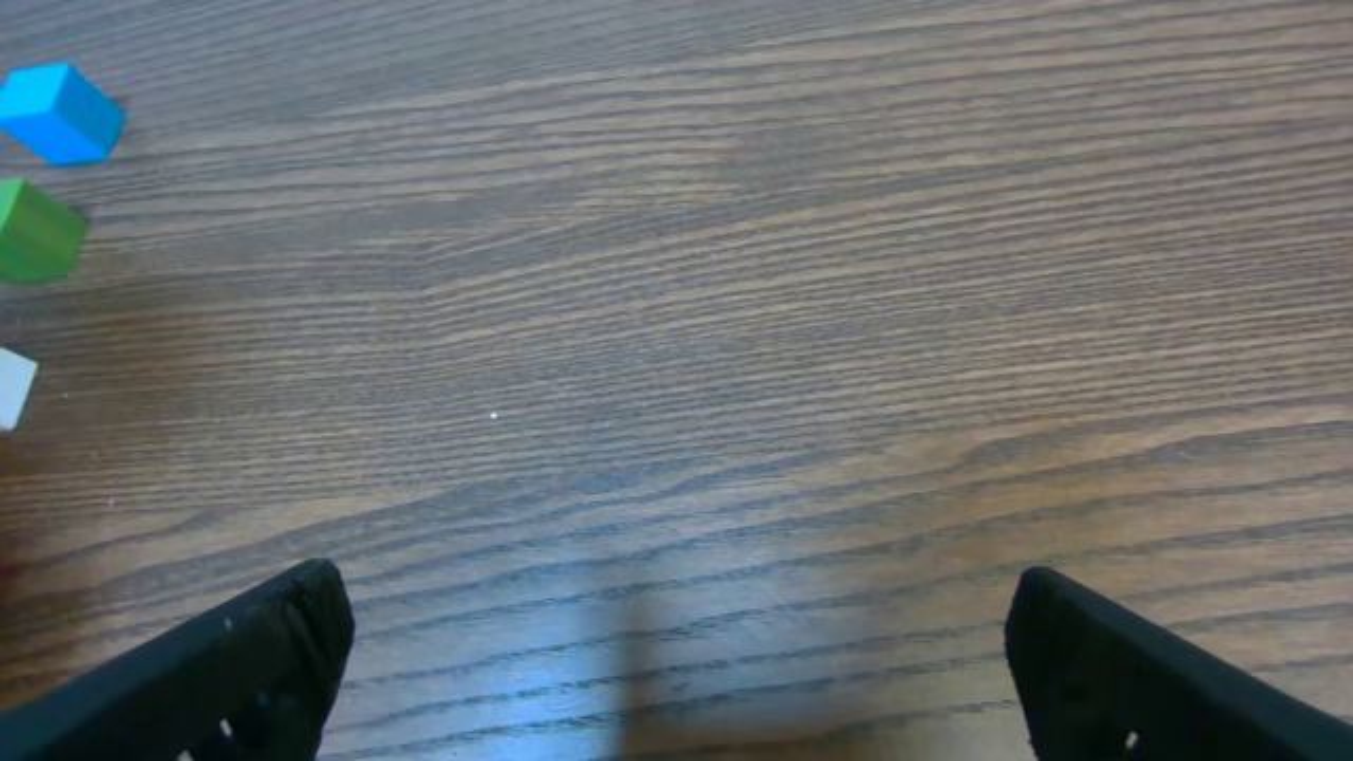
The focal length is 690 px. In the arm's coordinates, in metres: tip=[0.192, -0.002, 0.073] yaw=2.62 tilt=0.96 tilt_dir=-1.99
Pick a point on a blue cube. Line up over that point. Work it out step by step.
Blue cube: at (60, 110)
Going straight down, the gripper lands at: (722, 657)
Error right in the image ~ -0.260 m
Error up in the image ~ 0.196 m
Image right, in the arm's axes = (cos(yaw), sin(yaw)) = (cos(2.62), sin(2.62)) = (-0.867, 0.498)
Image up, in the arm's axes = (-sin(yaw), cos(yaw)) = (-0.498, -0.867)
Move = error right * image right + error up * image up = -0.260 * (-0.867, 0.498) + 0.196 * (-0.498, -0.867) = (0.128, -0.299) m
New position = tip + move = (0.192, -0.002) + (0.128, -0.299) = (0.320, -0.301) m
Length of the move = sqrt(0.128**2 + (-0.299)**2) = 0.325 m
Lined up before moving (within 0.02 m)? 0.325 >= 0.02, so no
